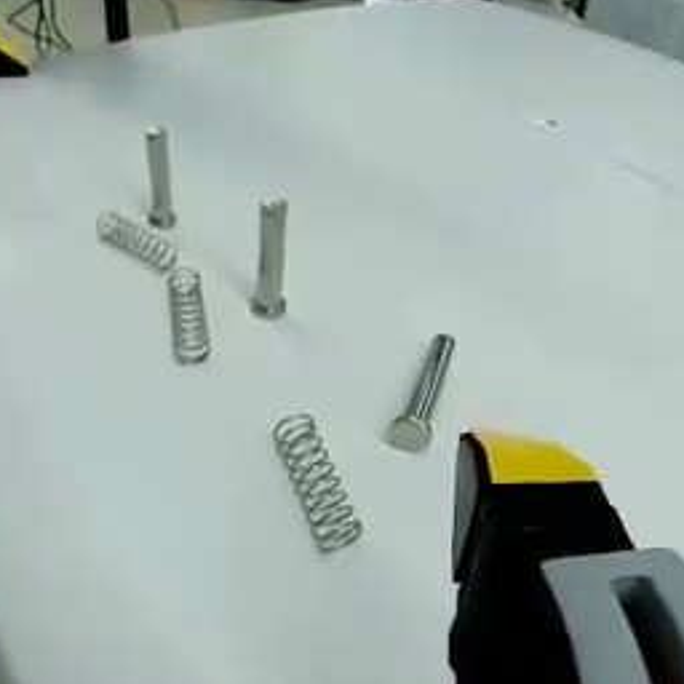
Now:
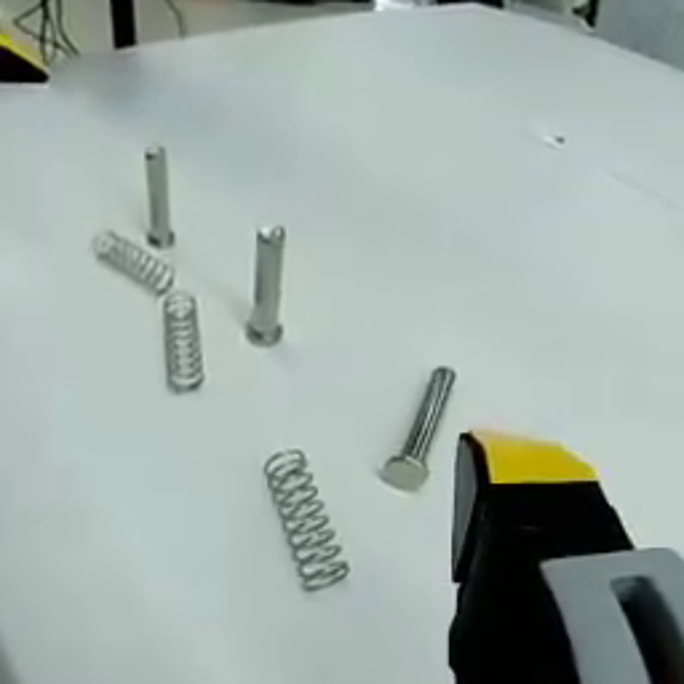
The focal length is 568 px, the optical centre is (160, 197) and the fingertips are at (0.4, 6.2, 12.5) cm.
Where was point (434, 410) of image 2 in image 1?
[435, 375]
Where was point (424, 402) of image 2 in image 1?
[425, 367]
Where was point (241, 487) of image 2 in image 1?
[250, 455]
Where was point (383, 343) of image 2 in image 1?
[384, 314]
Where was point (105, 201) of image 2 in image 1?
[107, 184]
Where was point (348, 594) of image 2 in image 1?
[361, 555]
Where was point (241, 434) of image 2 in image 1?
[248, 404]
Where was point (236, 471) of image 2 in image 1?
[244, 440]
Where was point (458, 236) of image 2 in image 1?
[453, 214]
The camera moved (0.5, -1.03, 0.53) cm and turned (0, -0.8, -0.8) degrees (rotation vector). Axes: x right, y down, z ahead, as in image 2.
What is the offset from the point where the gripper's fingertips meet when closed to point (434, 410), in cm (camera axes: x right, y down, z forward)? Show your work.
In image 1: (435, 375)
Lens distortion: too large to triangulate
Depth by eye: about 19.6 cm
Right of the camera: about 10.9 cm
Down from the camera: about 8.5 cm
From the fingertips = (right, down, depth) - fingertips = (10.9, 8.5, 19.6) - (0.4, 6.2, 12.5) = (10.5, 2.3, 7.1) cm
Is that point where the fingertips would close? no
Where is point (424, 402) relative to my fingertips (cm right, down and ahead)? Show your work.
In image 1: (425, 367)
Lens distortion: too large to triangulate
Depth by eye: about 20.2 cm
Right of the camera: about 10.7 cm
Down from the camera: about 8.3 cm
From the fingertips = (right, down, depth) - fingertips = (10.7, 8.3, 20.2) - (0.4, 6.2, 12.5) = (10.3, 2.1, 7.7) cm
Is that point where the fingertips would close? no
